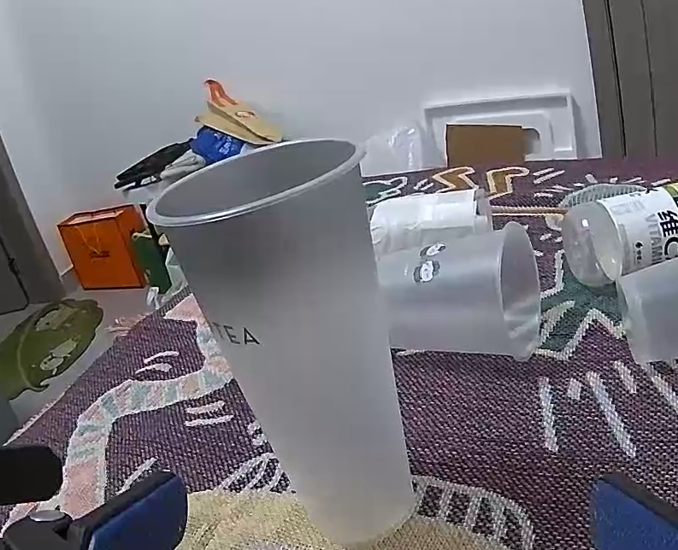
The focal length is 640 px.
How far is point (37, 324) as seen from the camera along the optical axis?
8.726 feet

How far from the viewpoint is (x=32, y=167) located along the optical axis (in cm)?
264.4

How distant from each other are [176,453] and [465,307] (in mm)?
208

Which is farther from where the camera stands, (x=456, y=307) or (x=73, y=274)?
(x=73, y=274)

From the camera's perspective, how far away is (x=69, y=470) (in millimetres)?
405

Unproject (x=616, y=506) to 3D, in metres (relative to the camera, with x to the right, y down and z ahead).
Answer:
(0.054, 0.045, 0.111)

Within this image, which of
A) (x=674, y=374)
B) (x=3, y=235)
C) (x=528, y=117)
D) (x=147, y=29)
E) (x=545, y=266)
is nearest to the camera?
(x=674, y=374)

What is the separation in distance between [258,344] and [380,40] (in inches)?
72.49

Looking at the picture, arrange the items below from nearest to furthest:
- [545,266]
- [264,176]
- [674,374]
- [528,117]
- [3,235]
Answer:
1. [264,176]
2. [674,374]
3. [545,266]
4. [528,117]
5. [3,235]

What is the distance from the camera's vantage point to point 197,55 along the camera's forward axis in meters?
2.159

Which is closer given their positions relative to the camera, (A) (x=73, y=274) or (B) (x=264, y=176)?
(B) (x=264, y=176)

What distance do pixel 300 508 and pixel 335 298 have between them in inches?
5.98

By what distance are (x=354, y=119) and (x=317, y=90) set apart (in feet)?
0.520

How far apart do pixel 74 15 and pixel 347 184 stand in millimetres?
2503

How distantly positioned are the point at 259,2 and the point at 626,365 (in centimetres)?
193.8

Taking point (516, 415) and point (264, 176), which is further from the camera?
point (516, 415)

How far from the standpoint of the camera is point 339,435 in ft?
0.853

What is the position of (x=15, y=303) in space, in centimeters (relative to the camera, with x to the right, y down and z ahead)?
(-162.2, 11.6, 290.7)

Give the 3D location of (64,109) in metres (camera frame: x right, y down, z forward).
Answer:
(-1.176, -0.720, 2.495)

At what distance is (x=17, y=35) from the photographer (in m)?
2.394

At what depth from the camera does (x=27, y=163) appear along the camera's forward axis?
8.611 feet

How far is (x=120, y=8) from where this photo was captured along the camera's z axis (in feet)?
7.112

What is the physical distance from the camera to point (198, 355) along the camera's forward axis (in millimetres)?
510
